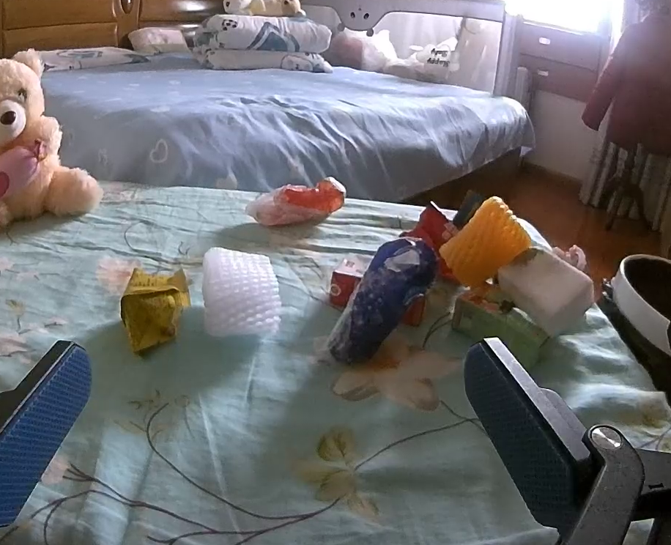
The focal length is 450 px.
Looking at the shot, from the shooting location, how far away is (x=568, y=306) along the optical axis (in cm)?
31.4

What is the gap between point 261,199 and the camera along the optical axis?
51.3 centimetres

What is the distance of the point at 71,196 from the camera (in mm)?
464

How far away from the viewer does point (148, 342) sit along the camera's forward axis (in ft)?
0.994

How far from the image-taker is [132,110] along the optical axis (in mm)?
714

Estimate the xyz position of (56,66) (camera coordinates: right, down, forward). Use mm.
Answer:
(-1209, -880, 1547)

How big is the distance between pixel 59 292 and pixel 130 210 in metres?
0.189

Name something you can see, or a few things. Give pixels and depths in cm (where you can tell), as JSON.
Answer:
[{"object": "pale green flowered cloth", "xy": [269, 472], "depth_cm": 23.9}, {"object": "white foam net", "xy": [239, 293]}, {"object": "blue packet", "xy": [379, 300], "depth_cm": 32.4}, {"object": "gold wrapper", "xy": [152, 310], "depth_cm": 29.7}, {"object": "teddy bear", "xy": [4, 145], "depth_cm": 37.8}]

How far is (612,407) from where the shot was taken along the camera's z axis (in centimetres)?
29.7

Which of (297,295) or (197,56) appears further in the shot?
(197,56)

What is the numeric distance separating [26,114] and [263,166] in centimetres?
38.7

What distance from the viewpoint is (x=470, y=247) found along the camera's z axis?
1.253ft

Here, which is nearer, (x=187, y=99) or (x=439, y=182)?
(x=187, y=99)

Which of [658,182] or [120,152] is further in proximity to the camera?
[658,182]

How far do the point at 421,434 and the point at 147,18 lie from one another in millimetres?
2769

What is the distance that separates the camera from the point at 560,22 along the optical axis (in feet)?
7.434

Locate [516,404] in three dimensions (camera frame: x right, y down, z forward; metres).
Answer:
(0.038, 0.028, 0.087)

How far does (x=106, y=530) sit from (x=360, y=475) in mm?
142
